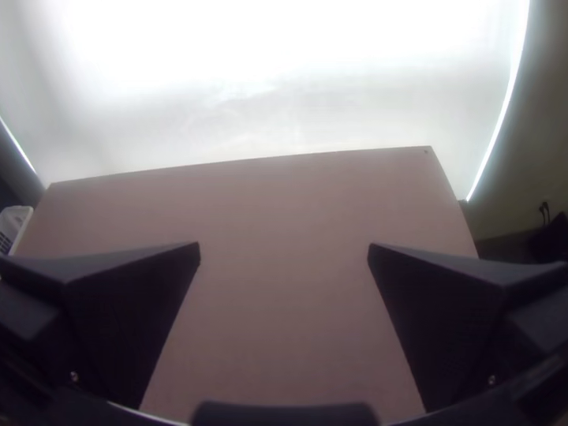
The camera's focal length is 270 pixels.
Where along the depth axis is pixel (476,231), counting from the camera? (in mm) Number only. 1021
Where along the depth axis is pixel (243,226), counting from the camera? (in mm) Number only. 492
Where along the depth axis is pixel (54,143), counting from the camera? (in mm) Number only. 740
Where along the depth axis is pixel (270,196), counting from the camera? (in mm) Number only. 524
Where along the depth axis is pixel (409,106), counting from the camera? (in mm) Number only. 598
Where along the depth axis is pixel (388,39), counting from the camera? (in mm) Number only. 470
Guess how far pixel (182,9) is from the lens. (in mm) Number only. 435
